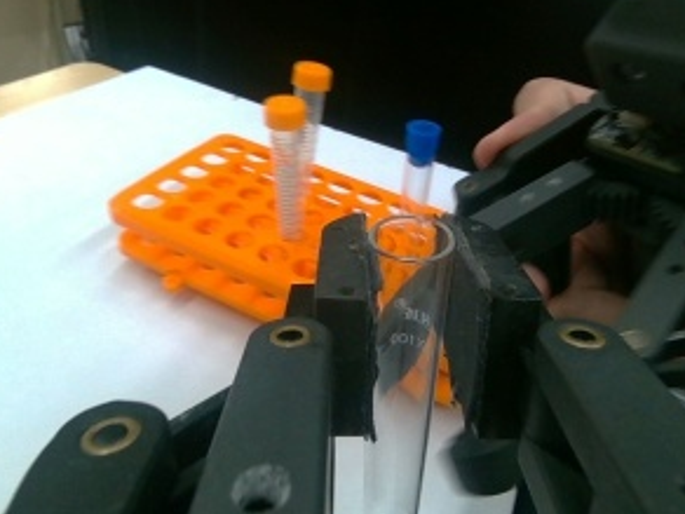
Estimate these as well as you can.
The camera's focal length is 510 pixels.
Where along the depth axis is the surface at (50,491), counting from the camera?
A: 0.09 meters
B: 0.05 meters
Answer:
B
What's the distance to the surface at (69,393) from the camera position?
A: 0.04 meters
B: 0.26 meters
C: 0.08 meters
D: 0.14 meters
Answer:
B
Q: distance between the surface at (92,57) and the surface at (559,167)?
A: 0.71 meters
B: 1.55 meters
Answer:
B
Please tell me the depth of the surface at (148,109) as seen from the camera.
A: 0.33 meters
B: 0.51 meters
C: 0.13 meters
D: 0.21 meters
Answer:
B
Please tell me the depth of the surface at (57,332) as seen from the camera.
A: 0.29 meters
B: 0.47 meters
Answer:
A
